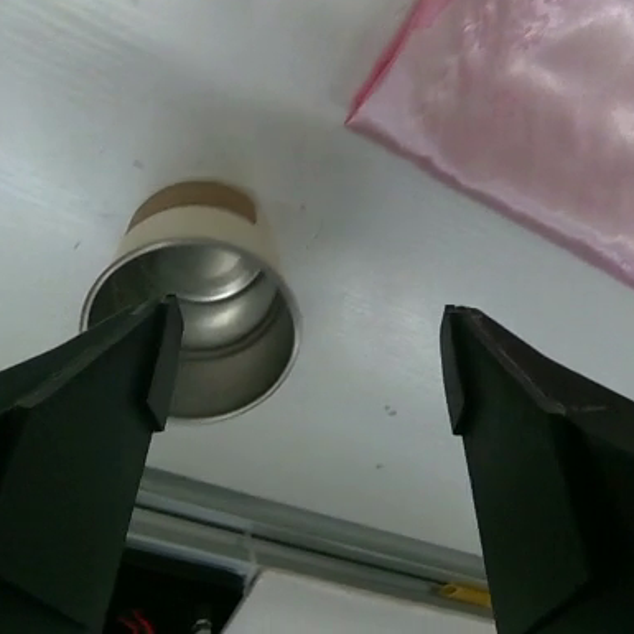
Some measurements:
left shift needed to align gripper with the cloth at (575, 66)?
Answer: No
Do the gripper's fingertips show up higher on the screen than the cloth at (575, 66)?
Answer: No
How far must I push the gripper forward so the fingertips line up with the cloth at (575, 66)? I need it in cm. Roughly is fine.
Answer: Approximately 16 cm
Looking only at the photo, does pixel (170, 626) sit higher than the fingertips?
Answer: No
